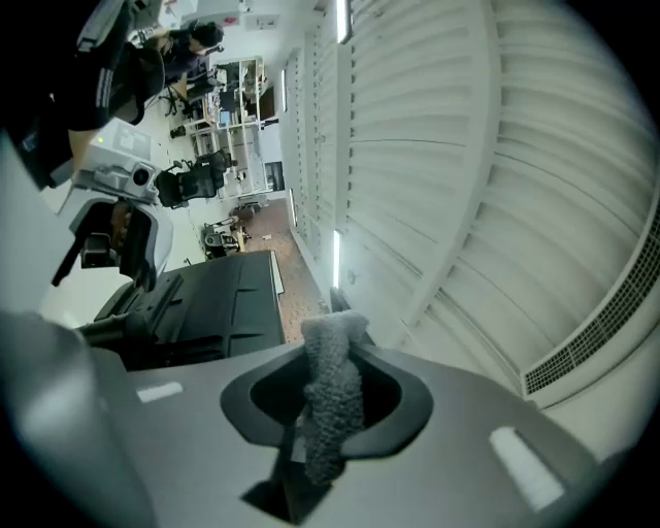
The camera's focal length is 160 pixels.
Judging by depth only, is the spot at column 292, row 345 nearer to the viewer than the spot at column 266, row 179? Return a boolean. Answer: true
In this picture, how far from the camera is the spot at column 432, row 252? Reply in plain English. Answer: Roughly 4 ft.
Does the spot at column 369, row 134 or the spot at column 317, row 136 sit farther from the camera? Reply in plain English. Answer: The spot at column 317, row 136.
Is it more than 12 ft from the camera to the spot at column 277, row 215? Return a boolean. Answer: true
Straight-line distance, the spot at column 266, row 179 to the spot at column 317, row 136? Reply in plain English. Answer: Estimated: 8 ft.
For this image, is the spot at column 210, row 264 less than 3.8 ft away from the camera? Return a boolean. Answer: true
Give me the direct distance from the spot at column 292, row 345 to the spot at column 369, row 134. Reply in plain English. Answer: Around 7 ft, point to point.
